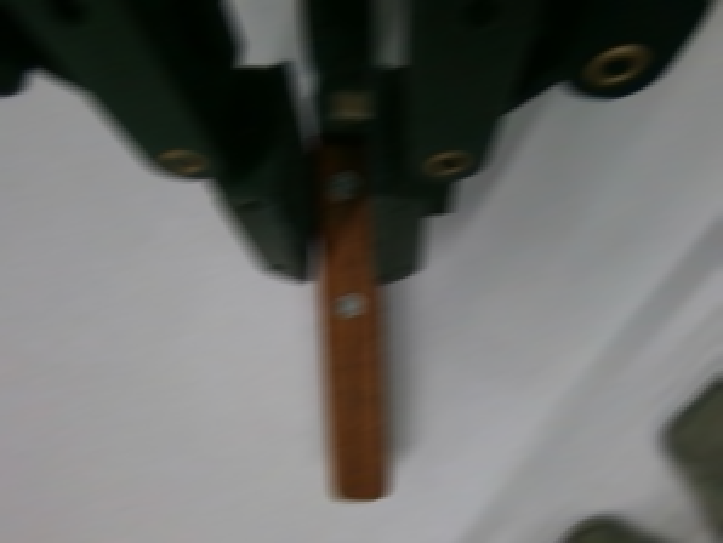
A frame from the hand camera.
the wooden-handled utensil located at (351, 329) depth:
0.098 m
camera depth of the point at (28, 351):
0.147 m
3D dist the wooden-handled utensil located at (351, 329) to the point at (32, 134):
0.091 m
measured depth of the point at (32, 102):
0.117 m
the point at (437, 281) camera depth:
0.126 m
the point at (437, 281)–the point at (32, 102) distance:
0.105 m
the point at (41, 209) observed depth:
0.128 m
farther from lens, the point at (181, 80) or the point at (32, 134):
The point at (32, 134)
